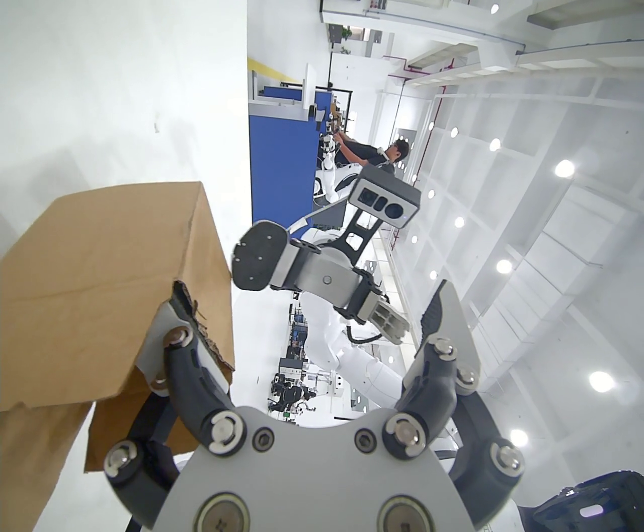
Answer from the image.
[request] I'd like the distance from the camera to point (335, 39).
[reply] 544.7cm.
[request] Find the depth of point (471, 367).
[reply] 7.8cm.
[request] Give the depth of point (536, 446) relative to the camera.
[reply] 377.4cm.
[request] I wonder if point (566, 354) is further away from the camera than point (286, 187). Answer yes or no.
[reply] Yes.
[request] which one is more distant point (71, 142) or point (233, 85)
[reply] Point (233, 85).
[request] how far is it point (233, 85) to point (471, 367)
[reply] 49.7cm.
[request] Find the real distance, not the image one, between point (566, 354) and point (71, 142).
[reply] 587.1cm.
